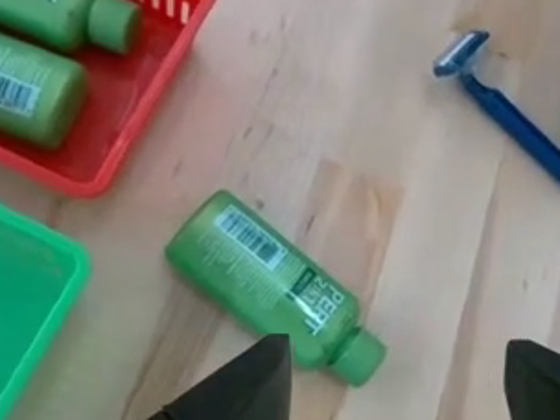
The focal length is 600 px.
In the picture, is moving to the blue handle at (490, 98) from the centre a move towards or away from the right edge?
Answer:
towards
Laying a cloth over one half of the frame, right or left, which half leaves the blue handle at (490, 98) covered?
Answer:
right
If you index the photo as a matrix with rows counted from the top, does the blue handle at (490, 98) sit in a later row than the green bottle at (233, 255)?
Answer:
no
